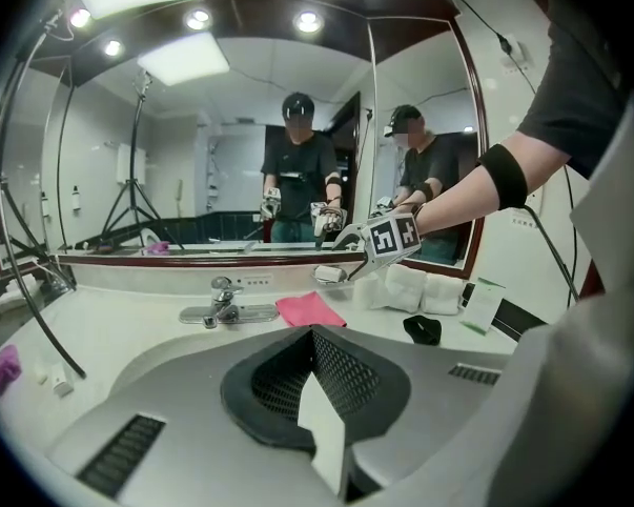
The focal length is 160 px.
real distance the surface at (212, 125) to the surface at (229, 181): 0.79 m
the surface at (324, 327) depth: 0.10 m
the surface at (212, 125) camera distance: 1.33 m
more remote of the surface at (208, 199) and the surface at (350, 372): the surface at (208, 199)
